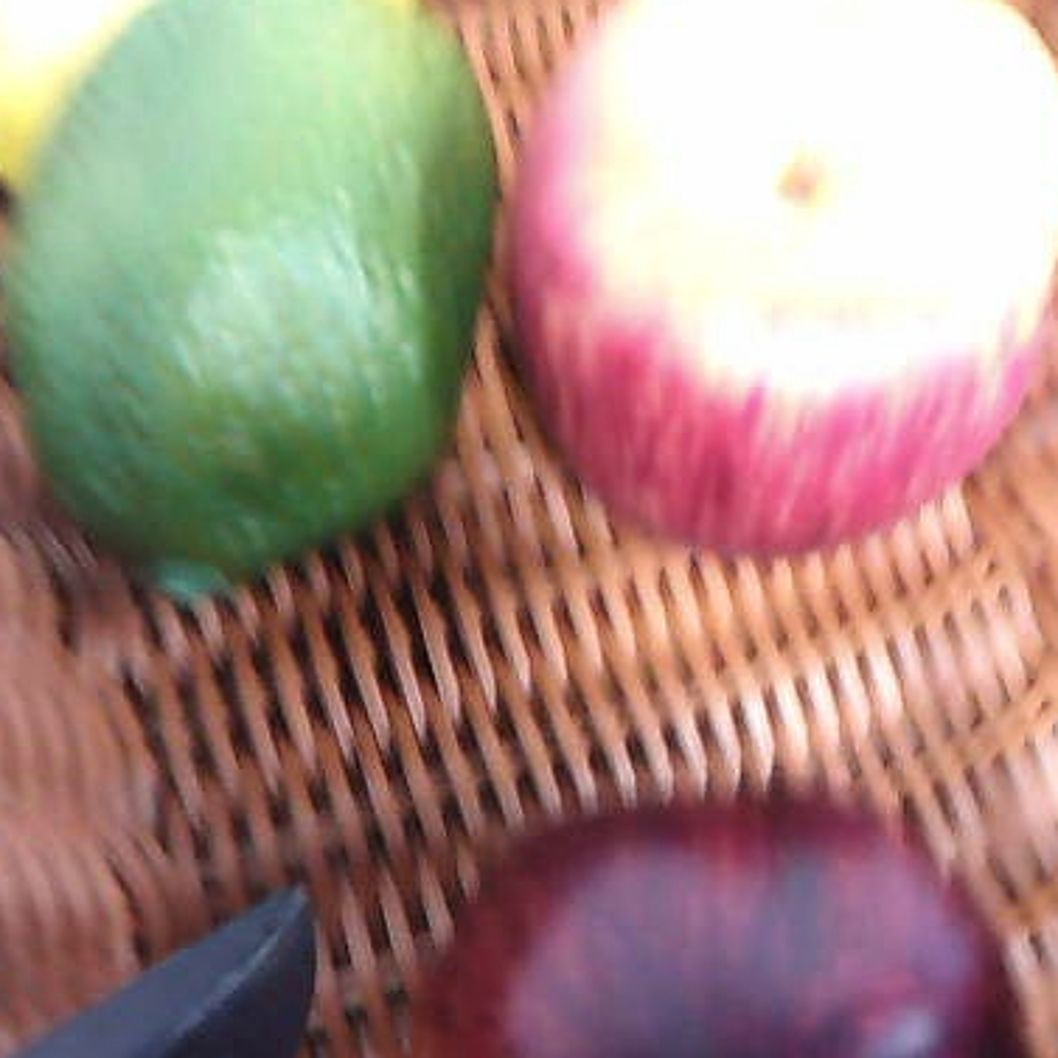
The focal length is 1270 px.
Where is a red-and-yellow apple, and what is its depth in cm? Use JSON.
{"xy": [795, 231], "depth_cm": 14.0}
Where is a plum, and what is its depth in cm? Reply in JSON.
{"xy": [725, 1045], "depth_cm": 10.8}
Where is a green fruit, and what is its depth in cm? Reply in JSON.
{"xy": [251, 265], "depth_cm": 14.5}
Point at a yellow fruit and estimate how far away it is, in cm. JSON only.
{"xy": [65, 21], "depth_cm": 17.2}
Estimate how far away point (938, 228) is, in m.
0.141
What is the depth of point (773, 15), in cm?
14.7
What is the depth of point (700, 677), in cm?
18.8
